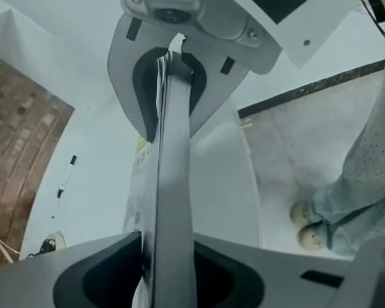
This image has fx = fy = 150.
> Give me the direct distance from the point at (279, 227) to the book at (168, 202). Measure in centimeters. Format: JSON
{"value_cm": 88.3}
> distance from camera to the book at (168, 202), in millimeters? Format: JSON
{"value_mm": 93}
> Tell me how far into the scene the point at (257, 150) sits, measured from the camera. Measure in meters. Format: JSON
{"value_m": 0.958}
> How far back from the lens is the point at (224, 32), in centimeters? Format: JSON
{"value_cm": 7.8}
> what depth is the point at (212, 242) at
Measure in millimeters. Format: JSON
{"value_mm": 87}
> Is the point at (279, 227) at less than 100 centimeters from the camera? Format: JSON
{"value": true}
